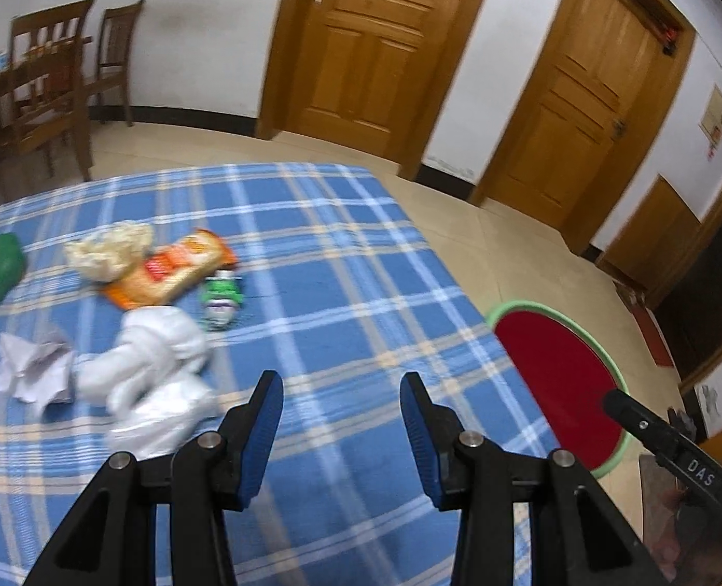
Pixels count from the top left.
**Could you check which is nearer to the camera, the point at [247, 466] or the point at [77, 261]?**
the point at [247, 466]

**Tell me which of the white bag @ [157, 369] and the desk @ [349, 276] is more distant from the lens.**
the desk

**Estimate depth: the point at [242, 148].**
156 cm

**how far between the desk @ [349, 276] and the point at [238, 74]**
180 cm

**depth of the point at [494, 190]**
196 cm

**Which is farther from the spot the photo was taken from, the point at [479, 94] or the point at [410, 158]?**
the point at [410, 158]

